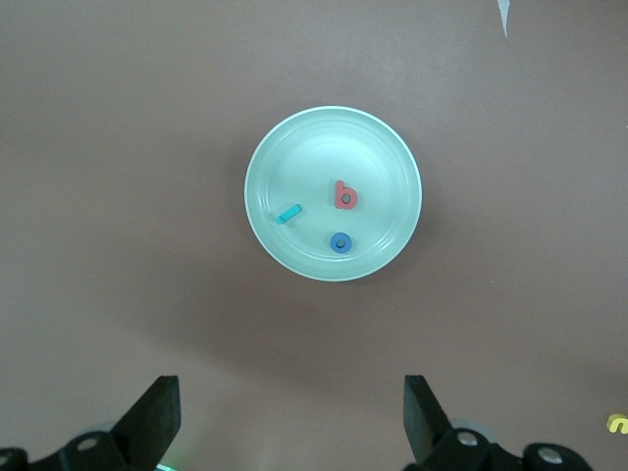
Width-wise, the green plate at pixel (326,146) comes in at 196 mm.
